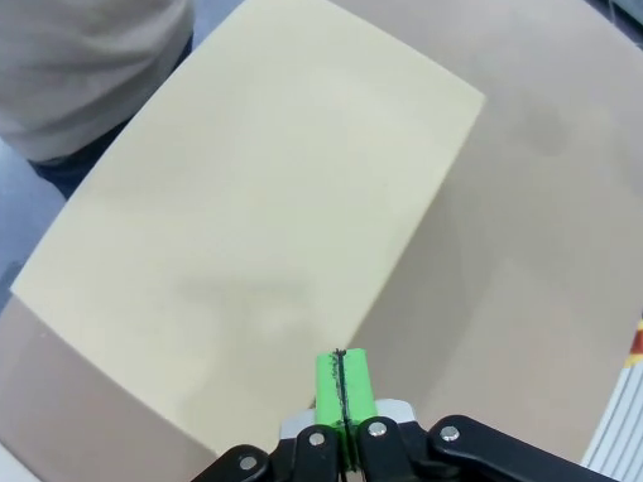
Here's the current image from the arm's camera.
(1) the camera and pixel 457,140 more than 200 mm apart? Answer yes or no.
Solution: Yes.
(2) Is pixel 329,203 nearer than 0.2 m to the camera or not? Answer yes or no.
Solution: No.
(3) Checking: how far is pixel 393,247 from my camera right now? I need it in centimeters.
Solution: 31 cm, roughly.
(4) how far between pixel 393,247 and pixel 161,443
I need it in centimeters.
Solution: Estimated: 27 cm.
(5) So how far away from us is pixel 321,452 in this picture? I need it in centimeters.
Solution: Roughly 10 cm.
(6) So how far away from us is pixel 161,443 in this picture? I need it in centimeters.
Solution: Roughly 37 cm from the viewpoint.
